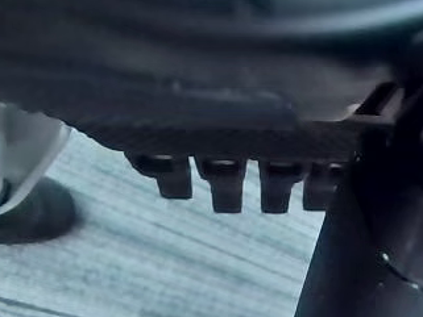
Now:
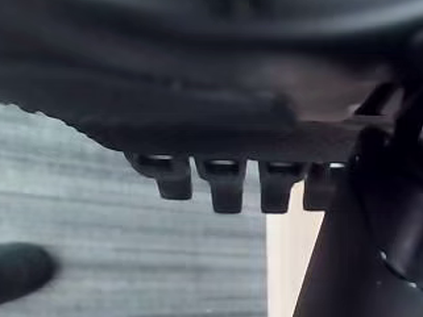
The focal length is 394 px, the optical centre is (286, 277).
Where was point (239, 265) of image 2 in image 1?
[286, 288]
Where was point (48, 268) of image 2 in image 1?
[68, 218]
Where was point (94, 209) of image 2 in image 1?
hidden
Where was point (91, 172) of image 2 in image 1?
hidden
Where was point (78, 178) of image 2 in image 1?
hidden
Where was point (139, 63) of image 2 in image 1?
on the gripper
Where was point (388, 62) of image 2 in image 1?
on the gripper
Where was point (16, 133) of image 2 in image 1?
hidden
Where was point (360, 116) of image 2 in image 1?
on the gripper
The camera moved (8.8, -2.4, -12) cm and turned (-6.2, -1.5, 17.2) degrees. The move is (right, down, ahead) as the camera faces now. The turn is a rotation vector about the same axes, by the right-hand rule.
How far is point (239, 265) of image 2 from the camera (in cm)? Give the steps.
Same point in image 1: (286, 288)
Lens distortion: small
Without the rotation = (286, 288) rotated by (6.2, 1.5, -17.2) degrees = (293, 244)
Parallax in x = 293 - 239 = 54 px
Pixels from centre = 293 - 286 = 7 px
Depth = (focal length · move right - pixels from centre · move ahead) / parallax = (394 · 8.8 - 7 · (-12)) / 54 = (3467.2 - (-84)) / 54 = 3551.2 / 54 = 65.8 cm
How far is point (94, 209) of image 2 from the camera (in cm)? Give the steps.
Same point in image 1: hidden, so can't triangulate
Depth by eye ≈ 55.2 cm
